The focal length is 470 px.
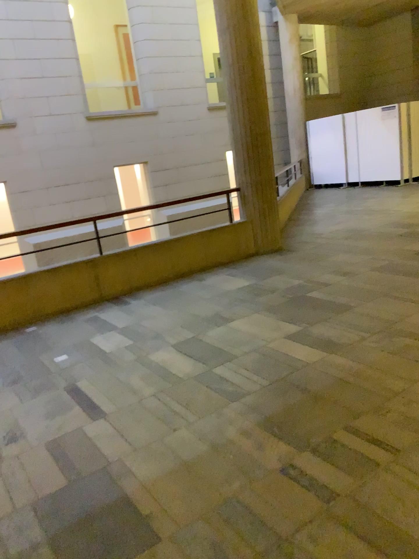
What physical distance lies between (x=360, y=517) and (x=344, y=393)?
0.92 m

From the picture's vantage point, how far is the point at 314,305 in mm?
4059

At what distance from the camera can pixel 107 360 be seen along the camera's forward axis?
3.54 m

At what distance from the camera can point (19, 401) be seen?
3.06 metres

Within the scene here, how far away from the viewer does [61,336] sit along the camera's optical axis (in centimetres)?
422

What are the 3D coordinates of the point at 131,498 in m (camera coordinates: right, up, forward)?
(-0.34, -0.97, 2.02)

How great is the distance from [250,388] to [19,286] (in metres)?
2.97

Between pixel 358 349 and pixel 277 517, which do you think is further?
pixel 358 349

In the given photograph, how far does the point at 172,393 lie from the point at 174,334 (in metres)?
1.03

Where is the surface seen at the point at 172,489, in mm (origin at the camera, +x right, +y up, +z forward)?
(-158, -943, 2035)

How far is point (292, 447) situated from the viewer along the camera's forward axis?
7.21 ft

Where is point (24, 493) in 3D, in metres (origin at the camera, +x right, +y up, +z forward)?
(-0.85, -1.02, 2.15)

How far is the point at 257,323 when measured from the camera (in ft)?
12.6

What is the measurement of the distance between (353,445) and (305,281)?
107 inches

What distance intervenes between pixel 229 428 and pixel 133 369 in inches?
43.4

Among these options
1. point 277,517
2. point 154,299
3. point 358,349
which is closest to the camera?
point 277,517

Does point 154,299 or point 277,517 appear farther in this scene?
point 154,299

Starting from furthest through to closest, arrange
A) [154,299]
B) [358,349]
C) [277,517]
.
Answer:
[154,299] > [358,349] > [277,517]

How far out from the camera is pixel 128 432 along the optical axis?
252cm

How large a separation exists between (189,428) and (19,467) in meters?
0.88

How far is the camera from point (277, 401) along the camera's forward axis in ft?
8.59

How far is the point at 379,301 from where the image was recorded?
3943mm

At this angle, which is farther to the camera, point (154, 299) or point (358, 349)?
point (154, 299)
